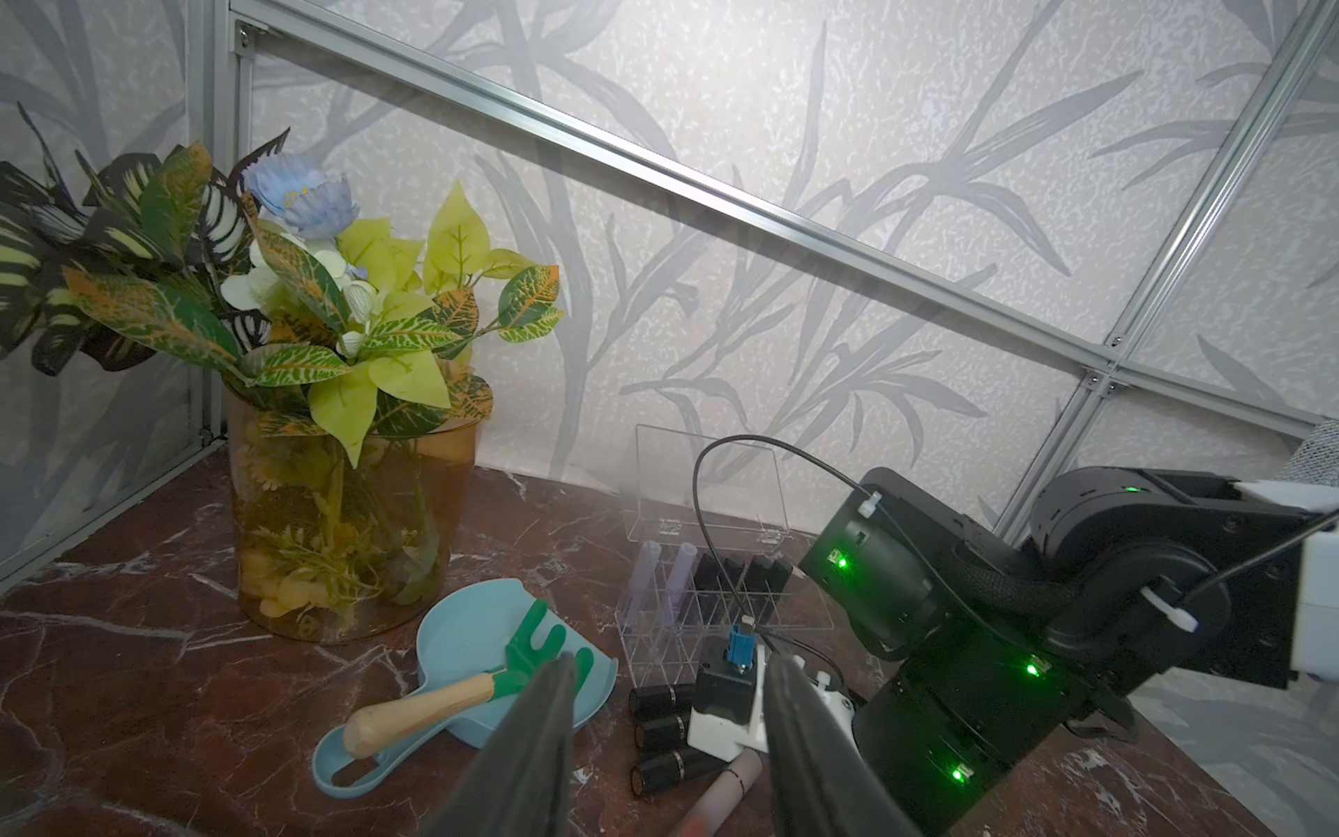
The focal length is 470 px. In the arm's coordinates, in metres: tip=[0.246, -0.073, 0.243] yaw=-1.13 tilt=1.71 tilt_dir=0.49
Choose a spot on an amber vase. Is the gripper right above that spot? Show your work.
Amber vase: at (346, 533)
Spot straight below the gripper: below the picture
Error right in the picture ≈ -0.182 m
Error up in the picture ≈ 0.213 m
Picture right, in the arm's axes = (cos(yaw), sin(yaw)) = (cos(-1.13), sin(-1.13)) = (0.427, -0.904)
Picture up, in the arm's axes = (-sin(yaw), cos(yaw)) = (0.904, 0.427)
Move = error right × picture right + error up × picture up = -0.182 × (0.427, -0.904) + 0.213 × (0.904, 0.427) = (0.115, 0.255) m
Target = tip + move = (0.246, -0.073) + (0.115, 0.255) = (0.361, 0.182) m
Length of the move = √(0.115² + 0.255²) = 0.280 m
Lined up (within 0.02 m)? 0.280 ≥ 0.02, so no
